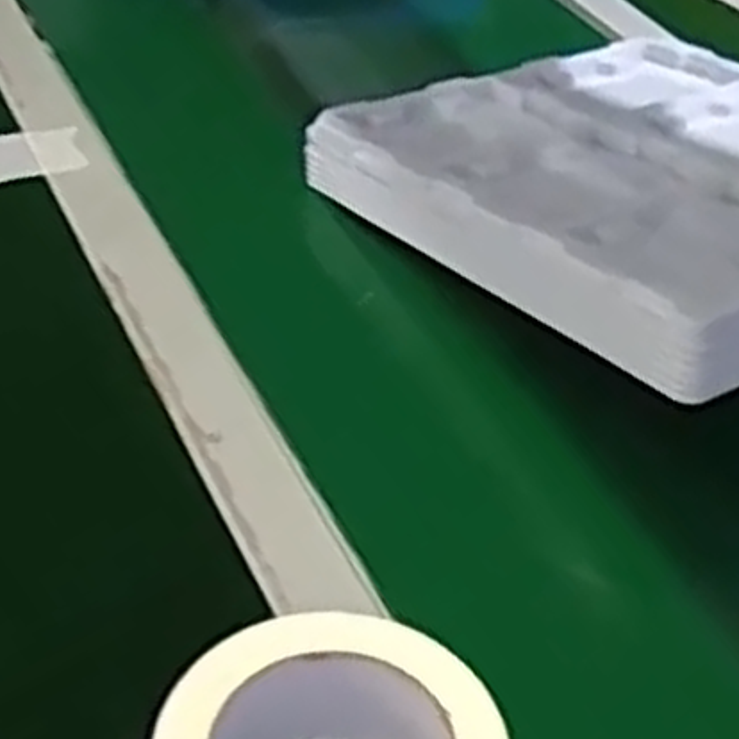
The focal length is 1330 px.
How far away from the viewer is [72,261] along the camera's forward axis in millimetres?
708

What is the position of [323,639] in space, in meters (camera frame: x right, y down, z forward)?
(-0.015, 0.091, 0.454)

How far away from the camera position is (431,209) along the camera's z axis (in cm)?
68.8

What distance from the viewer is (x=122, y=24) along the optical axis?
45.40 inches

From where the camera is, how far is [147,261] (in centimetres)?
70.7

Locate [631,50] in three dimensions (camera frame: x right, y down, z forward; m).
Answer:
(0.173, -0.211, 0.869)

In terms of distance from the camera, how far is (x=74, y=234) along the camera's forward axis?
72.6 cm

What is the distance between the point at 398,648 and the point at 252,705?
52 millimetres

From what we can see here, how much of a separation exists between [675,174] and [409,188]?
0.451ft

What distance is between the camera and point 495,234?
62.8 centimetres

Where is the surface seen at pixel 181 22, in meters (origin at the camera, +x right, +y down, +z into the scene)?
(-0.164, -0.302, 1.147)

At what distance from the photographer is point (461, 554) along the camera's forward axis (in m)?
0.694

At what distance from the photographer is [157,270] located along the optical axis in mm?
697

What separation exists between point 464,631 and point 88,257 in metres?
0.275

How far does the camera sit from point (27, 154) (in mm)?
784

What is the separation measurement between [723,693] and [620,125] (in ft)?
1.039

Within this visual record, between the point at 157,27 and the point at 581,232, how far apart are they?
0.651m
